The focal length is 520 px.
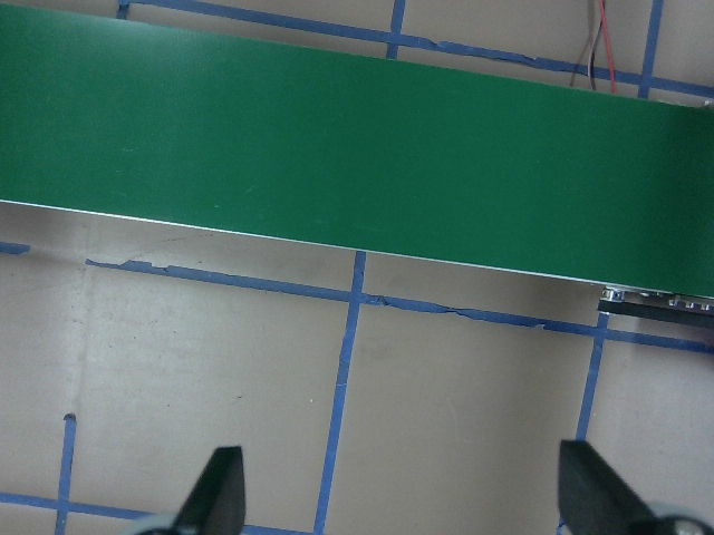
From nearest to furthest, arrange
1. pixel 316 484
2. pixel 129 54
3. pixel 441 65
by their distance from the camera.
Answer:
pixel 129 54
pixel 441 65
pixel 316 484

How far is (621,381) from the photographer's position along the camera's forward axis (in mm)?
505

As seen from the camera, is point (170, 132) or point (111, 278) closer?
point (170, 132)

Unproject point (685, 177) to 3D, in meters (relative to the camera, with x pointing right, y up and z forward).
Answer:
(0.262, 0.072, 0.415)

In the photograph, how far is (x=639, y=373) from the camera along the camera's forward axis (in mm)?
505

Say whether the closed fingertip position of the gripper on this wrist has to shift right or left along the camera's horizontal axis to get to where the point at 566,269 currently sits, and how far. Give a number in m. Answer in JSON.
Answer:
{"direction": "right", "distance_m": 0.154}

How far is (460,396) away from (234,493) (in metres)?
0.394

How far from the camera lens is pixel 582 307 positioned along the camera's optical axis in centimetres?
49.7

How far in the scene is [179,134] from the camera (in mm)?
403

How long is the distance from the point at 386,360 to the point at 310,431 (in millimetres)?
101

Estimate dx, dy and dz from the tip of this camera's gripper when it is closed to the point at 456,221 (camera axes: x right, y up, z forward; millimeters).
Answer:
(66, 95, 252)

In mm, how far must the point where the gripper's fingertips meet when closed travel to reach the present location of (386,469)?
374

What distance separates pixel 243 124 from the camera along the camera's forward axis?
40.4cm

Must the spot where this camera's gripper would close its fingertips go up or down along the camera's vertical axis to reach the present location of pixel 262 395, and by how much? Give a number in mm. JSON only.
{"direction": "down", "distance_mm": 64}

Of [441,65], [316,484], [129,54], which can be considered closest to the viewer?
[129,54]

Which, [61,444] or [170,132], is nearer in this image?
[170,132]

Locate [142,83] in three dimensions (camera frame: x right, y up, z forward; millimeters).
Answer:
(-167, 143, 400)

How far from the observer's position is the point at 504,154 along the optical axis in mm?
409

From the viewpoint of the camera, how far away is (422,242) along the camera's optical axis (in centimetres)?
41.2

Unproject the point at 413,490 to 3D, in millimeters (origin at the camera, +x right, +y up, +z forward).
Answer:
(53, -220, 510)

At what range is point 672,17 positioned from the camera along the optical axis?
0.473 meters

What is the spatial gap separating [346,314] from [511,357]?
0.164 meters

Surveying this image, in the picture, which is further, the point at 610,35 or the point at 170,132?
the point at 610,35

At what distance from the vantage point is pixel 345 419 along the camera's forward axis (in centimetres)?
50.1

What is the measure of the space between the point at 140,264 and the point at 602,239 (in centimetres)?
40.5

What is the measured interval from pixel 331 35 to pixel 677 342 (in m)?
0.440

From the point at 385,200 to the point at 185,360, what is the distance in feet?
0.810
